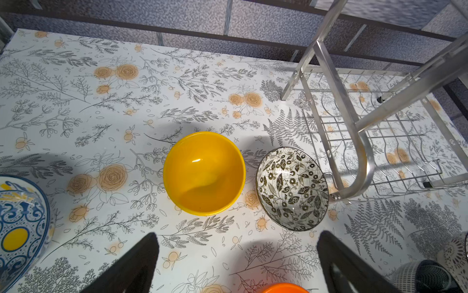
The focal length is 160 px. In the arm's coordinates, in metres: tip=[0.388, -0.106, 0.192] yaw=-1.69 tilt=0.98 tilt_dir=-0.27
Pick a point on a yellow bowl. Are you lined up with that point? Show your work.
Yellow bowl: at (203, 172)
Spot straight below the gripper: (212, 240)
Error right in the picture ≈ -0.021 m
Error up in the picture ≈ 0.091 m
Picture right, in the arm's axes = (cos(yaw), sin(yaw)) = (cos(-1.69), sin(-1.69)) = (-0.119, -0.993)
Picture up, in the arm's axes = (-sin(yaw), cos(yaw)) = (0.993, -0.119)
Move = error right × picture right + error up × picture up = -0.021 × (-0.119, -0.993) + 0.091 × (0.993, -0.119) = (0.093, 0.010) m
New position = tip + move = (0.388, -0.106) + (0.093, 0.010) = (0.481, -0.096) m
Length of the move = √(0.093² + 0.010²) = 0.094 m
Lined up (within 0.02 m)? 0.094 ≥ 0.02, so no
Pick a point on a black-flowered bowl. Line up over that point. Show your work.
Black-flowered bowl: at (292, 188)
Spot straight below the gripper: (212, 240)
Error right in the picture ≈ 0.136 m
Error up in the picture ≈ 0.075 m
Picture right, in the arm's axes = (cos(yaw), sin(yaw)) = (cos(-1.69), sin(-1.69)) = (-0.119, -0.993)
Picture up, in the arm's axes = (-sin(yaw), cos(yaw)) = (0.993, -0.119)
Move = error right × picture right + error up × picture up = 0.136 × (-0.119, -0.993) + 0.075 × (0.993, -0.119) = (0.058, -0.144) m
New position = tip + move = (0.388, -0.106) + (0.058, -0.144) = (0.446, -0.250) m
Length of the move = √(0.058² + (-0.144)²) = 0.155 m
Lined up before moving (within 0.02 m)? 0.155 ≥ 0.02, so no
